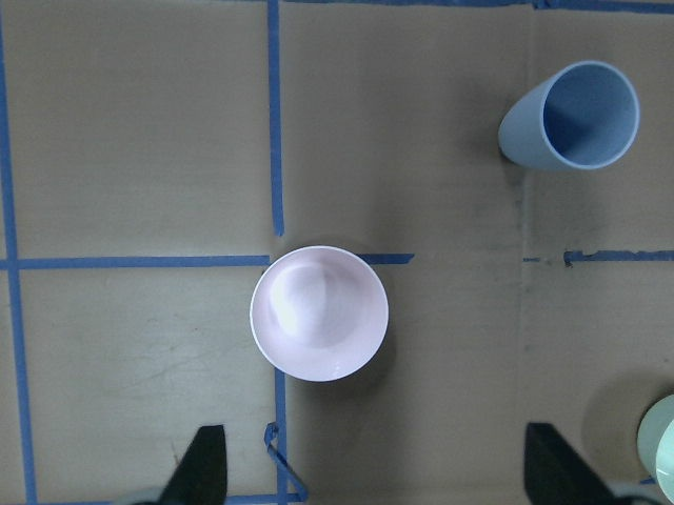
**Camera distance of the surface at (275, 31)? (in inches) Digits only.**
17.2

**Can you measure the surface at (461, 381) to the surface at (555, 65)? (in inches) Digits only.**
12.5

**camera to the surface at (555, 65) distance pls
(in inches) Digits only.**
18.1

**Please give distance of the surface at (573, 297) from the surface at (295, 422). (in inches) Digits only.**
11.9

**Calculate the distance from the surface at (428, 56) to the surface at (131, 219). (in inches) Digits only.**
12.2

